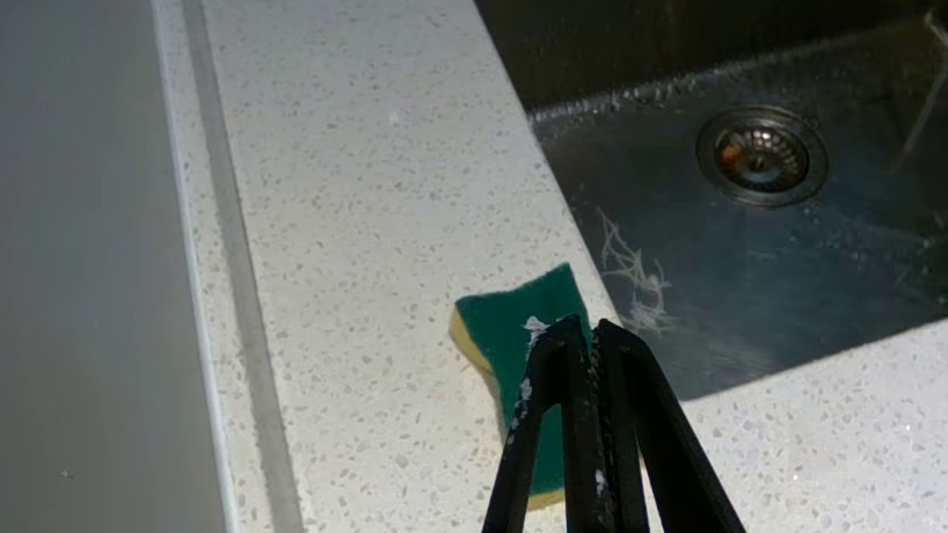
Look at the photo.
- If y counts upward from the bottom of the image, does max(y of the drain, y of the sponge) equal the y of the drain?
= yes
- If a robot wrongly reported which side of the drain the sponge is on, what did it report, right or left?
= right
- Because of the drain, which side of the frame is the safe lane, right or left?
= left
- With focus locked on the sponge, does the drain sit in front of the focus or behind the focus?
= behind the focus
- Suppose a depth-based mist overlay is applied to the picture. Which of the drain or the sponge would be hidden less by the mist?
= the sponge
